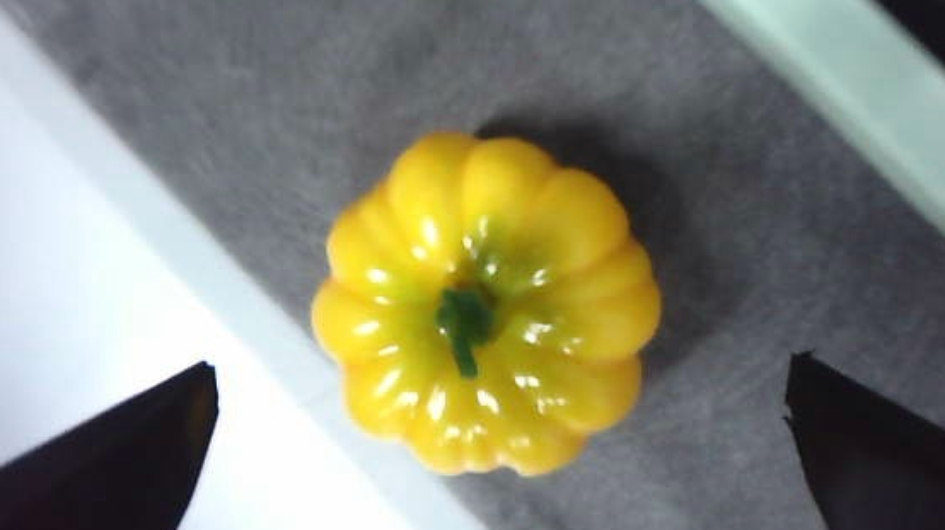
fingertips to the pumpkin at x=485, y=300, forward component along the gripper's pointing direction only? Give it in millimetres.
around 45 millimetres
